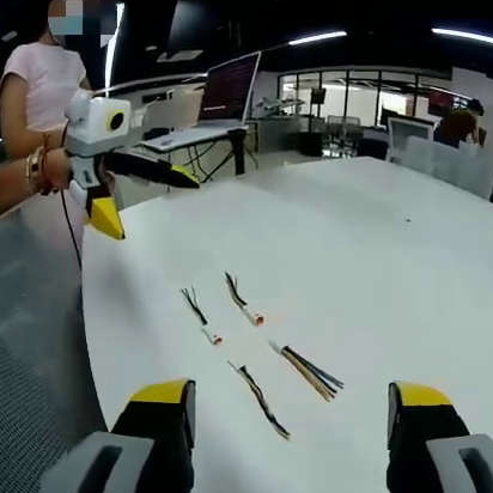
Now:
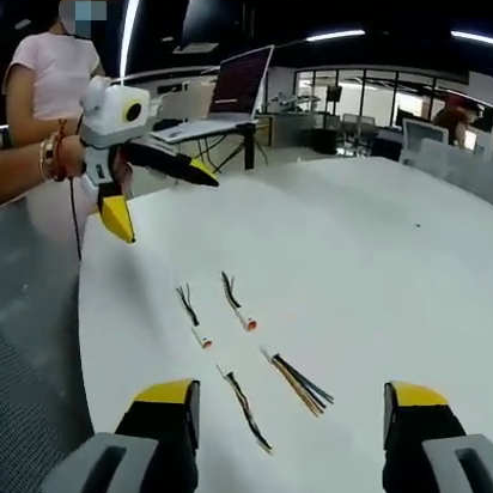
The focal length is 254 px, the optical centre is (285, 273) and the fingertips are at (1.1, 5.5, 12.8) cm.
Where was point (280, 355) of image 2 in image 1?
[289, 347]
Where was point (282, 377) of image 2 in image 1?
[293, 367]
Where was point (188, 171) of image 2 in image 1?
[171, 176]
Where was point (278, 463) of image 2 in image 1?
[292, 450]
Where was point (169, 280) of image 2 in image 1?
[171, 283]
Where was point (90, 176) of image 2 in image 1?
[78, 182]
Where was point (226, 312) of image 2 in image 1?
[233, 310]
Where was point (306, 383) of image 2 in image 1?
[317, 371]
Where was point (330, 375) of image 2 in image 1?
[336, 363]
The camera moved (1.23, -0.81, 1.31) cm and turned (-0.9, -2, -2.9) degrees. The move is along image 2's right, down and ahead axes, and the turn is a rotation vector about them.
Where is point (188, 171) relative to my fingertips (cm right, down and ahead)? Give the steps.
In image 1: (171, 176)
Lens distortion: too large to triangulate
Depth by eye: about 27.8 cm
Right of the camera: about -12.0 cm
Down from the camera: about -12.5 cm
Offset = (right, down, depth) - fingertips = (-12.0, -12.5, 27.8) - (1.1, 5.5, 12.8) = (-13.1, -18.0, 15.0) cm
If I closed now, would that point be between the fingertips? no
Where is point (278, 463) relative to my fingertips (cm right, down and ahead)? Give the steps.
In image 1: (292, 450)
Lens distortion: too large to triangulate
Depth by eye: about 14.8 cm
Right of the camera: about -0.5 cm
Down from the camera: about 14.0 cm
Offset = (right, down, depth) - fingertips = (-0.5, 14.0, 14.8) - (1.1, 5.5, 12.8) = (-1.6, 8.5, 2.0) cm
If I closed now, would that point be between the fingertips? no
